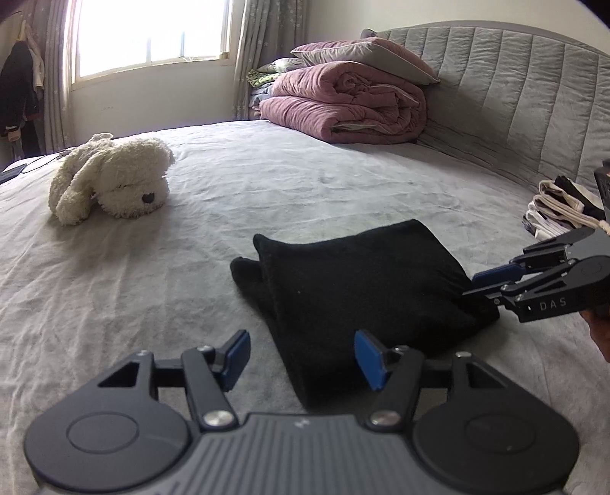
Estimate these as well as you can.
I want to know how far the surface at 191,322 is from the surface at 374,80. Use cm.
105.4

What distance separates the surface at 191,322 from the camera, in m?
0.211

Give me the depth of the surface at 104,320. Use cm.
19.8

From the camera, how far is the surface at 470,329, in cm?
20.6

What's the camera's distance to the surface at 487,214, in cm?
47.3

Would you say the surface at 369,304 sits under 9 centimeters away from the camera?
No.

